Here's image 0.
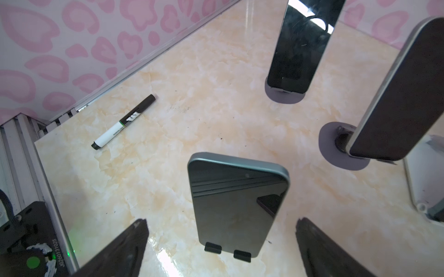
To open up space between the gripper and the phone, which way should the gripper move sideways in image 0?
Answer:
left
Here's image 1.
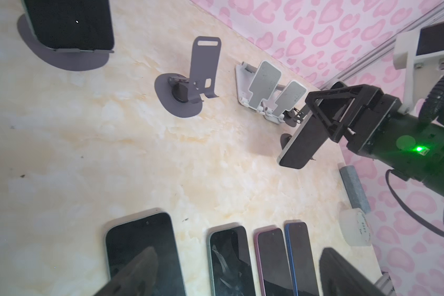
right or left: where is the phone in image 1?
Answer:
right
